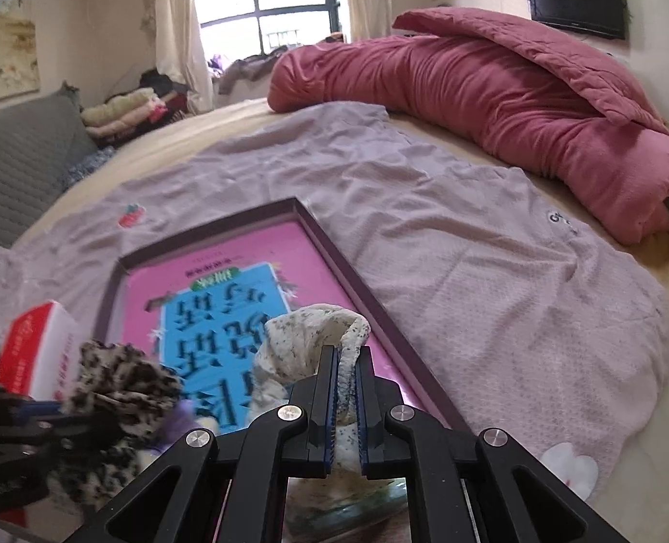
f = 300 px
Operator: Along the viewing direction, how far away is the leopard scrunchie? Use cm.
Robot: 12
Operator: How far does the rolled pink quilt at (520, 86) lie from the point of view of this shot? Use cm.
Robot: 35
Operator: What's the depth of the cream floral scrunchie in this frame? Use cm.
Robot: 13
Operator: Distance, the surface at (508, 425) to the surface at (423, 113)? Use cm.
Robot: 71
